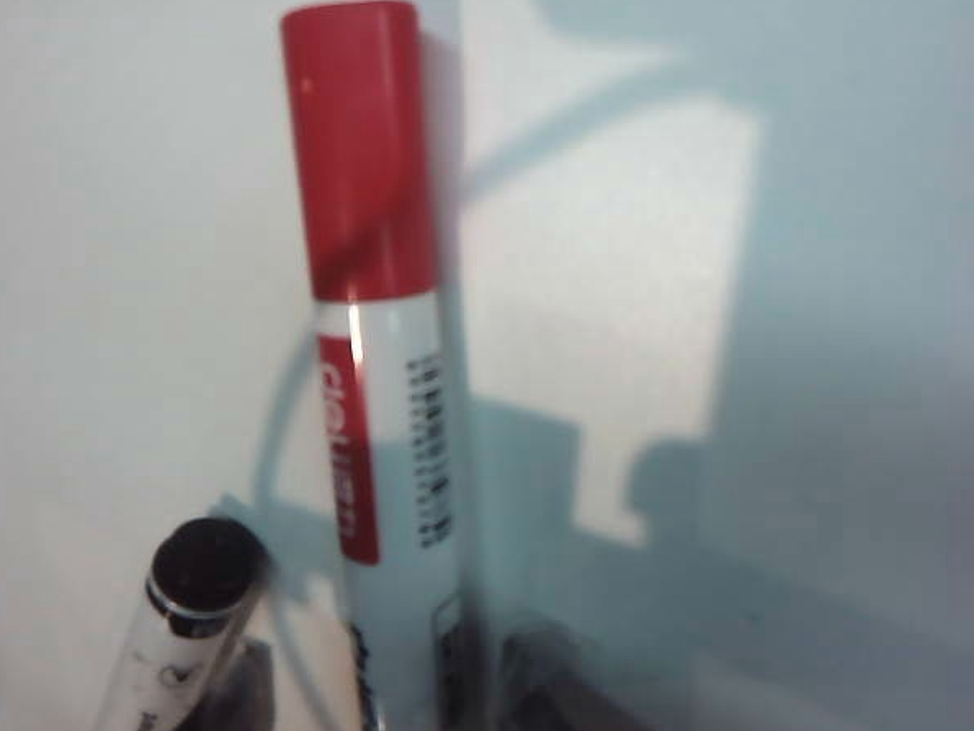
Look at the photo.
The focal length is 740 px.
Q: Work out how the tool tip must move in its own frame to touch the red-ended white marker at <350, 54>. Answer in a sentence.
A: You'd move 0.3 cm left, 6.8 cm up and 1.9 cm forward.
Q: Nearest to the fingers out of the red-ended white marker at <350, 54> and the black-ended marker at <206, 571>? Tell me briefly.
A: the black-ended marker
